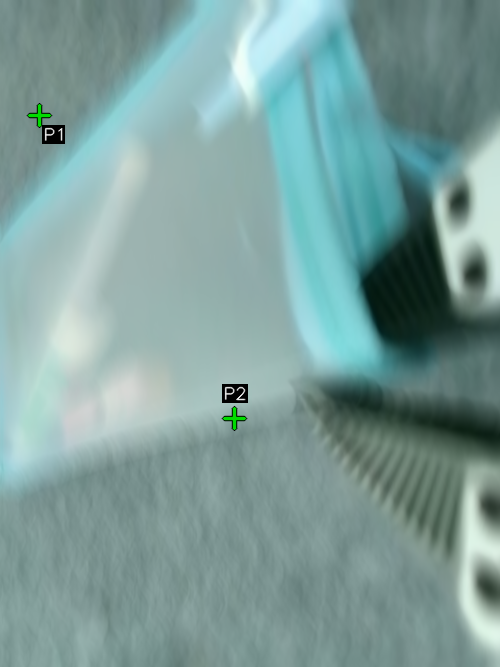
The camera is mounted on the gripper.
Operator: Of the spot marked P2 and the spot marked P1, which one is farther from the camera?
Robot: Between the spot marked P1 and the spot marked P2, the object deeper in the scene is the spot marked P1.
